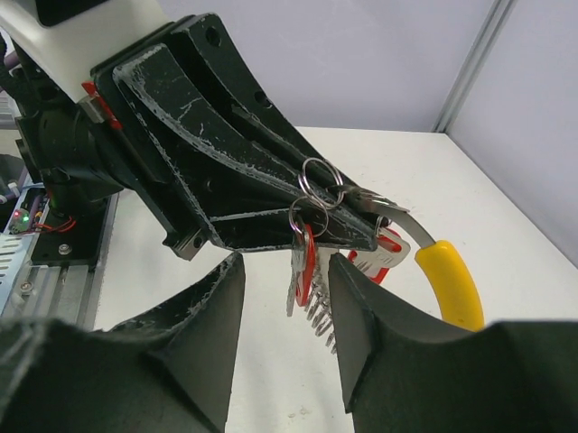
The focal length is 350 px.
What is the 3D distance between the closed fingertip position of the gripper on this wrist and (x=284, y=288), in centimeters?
30.0

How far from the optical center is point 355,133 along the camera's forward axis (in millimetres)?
777

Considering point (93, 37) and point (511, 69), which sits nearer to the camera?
point (93, 37)

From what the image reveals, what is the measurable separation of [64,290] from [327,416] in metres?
0.316

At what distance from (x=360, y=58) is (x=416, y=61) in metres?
0.135

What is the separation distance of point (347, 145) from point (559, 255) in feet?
1.382

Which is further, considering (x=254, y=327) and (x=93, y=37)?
(x=254, y=327)

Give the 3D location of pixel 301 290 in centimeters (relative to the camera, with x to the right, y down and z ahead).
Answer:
(0.5, 3.2, 16.0)

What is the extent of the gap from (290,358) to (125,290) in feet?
0.664

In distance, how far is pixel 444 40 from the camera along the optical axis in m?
0.750

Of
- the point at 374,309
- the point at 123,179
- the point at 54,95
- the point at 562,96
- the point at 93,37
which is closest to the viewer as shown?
the point at 374,309

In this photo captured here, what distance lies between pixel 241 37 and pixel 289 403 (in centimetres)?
62.1

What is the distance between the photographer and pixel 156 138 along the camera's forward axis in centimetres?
14.2

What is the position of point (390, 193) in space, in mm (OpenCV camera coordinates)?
(180, -46, 630)

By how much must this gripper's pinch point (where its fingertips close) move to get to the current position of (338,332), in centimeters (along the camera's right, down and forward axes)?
(1.8, 2.1, -3.0)

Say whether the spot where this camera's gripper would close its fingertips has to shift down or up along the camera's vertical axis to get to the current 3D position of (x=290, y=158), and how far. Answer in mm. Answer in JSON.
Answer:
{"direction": "up", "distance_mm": 45}

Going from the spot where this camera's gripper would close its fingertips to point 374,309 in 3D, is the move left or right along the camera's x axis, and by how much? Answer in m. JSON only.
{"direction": "right", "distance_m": 0.022}

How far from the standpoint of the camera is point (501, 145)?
722 millimetres

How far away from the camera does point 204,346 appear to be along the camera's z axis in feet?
0.254

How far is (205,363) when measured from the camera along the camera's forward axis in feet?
0.258

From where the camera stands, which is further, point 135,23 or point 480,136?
point 480,136

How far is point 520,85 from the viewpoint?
677 millimetres

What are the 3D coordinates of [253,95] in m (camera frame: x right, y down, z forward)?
(-0.017, -0.055, 0.157)

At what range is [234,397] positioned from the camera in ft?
1.109

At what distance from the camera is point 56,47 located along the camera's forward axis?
0.124 metres

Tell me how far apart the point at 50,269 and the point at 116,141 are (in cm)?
34.7

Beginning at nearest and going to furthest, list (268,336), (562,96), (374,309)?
(374,309)
(268,336)
(562,96)
